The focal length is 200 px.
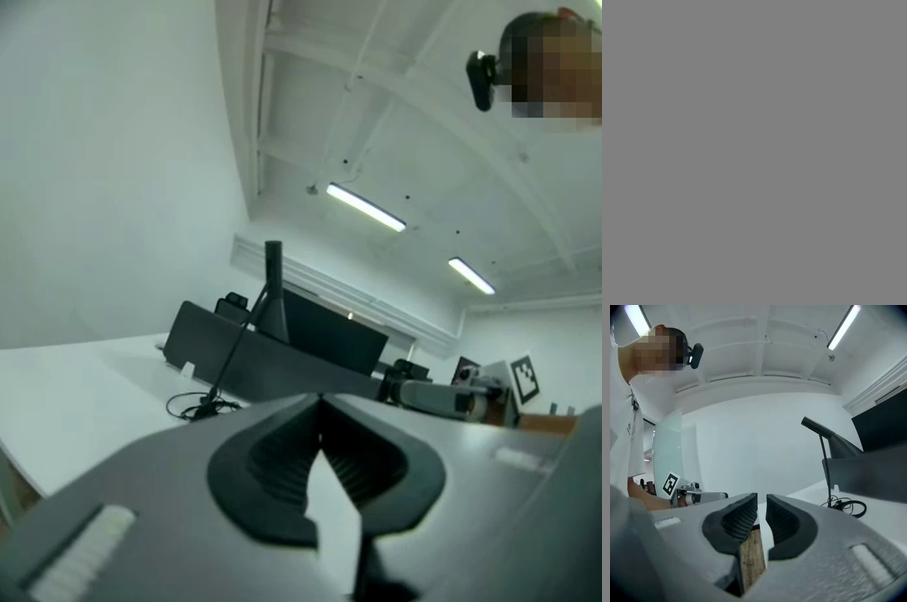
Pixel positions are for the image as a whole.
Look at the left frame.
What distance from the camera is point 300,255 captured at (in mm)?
3672

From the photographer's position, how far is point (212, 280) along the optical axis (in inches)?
119.61

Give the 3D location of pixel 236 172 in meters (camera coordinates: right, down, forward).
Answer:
(-0.841, -1.632, 2.209)

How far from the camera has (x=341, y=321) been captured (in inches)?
35.53

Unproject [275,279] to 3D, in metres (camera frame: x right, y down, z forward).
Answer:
(-0.067, -0.057, 0.513)

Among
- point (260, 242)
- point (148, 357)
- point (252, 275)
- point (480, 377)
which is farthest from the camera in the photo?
point (252, 275)

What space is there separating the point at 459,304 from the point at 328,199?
3.86 metres

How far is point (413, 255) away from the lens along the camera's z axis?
144.18 inches

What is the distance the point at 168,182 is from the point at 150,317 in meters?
1.25

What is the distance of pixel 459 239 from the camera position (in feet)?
9.01

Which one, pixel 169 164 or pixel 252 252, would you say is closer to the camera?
pixel 169 164

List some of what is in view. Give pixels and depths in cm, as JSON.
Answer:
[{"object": "lamp", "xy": [274, 290], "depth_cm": 52.7}]

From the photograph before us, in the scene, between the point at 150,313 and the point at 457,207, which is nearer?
the point at 150,313

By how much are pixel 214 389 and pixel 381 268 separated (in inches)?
154.37

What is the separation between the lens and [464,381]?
22.5 cm

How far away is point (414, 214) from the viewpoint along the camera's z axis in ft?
9.17

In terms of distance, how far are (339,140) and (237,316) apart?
9.429ft

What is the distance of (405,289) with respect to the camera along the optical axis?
379.0 cm
